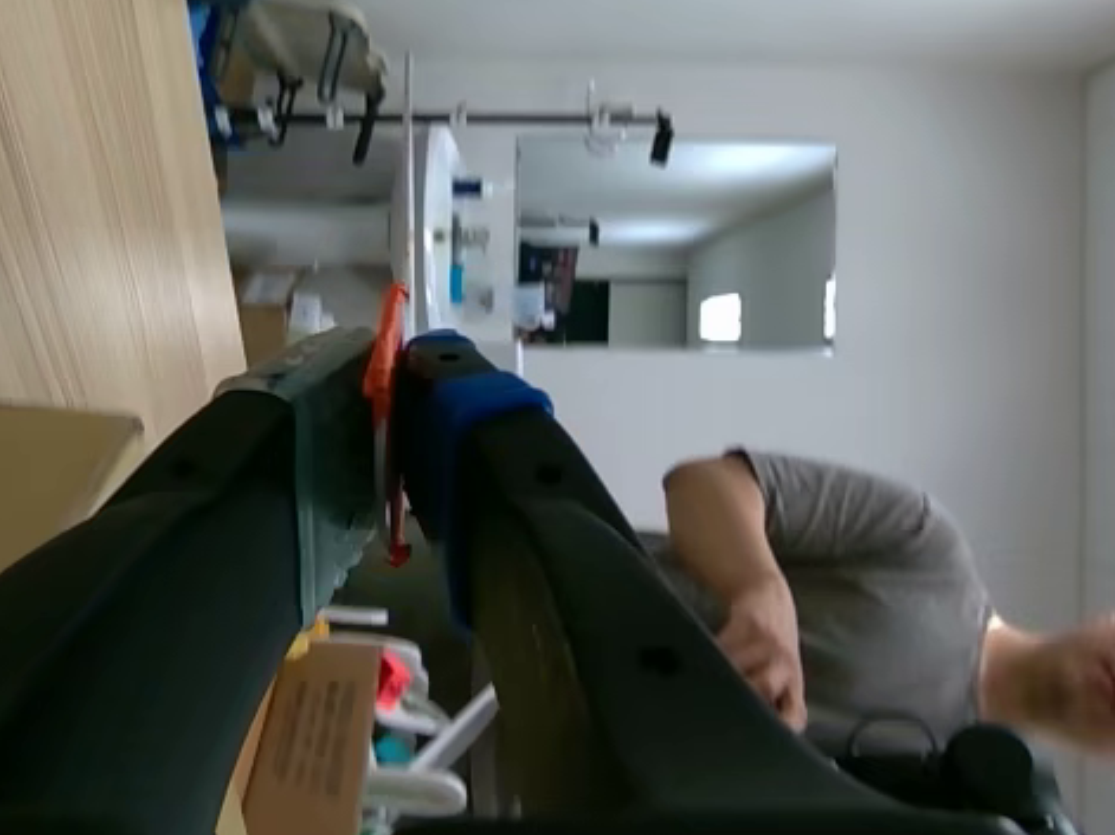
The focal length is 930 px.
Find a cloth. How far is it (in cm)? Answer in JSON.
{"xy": [896, 611], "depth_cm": 97.2}
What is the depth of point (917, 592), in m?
0.977
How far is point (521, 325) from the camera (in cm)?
267.5
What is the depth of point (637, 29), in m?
2.363
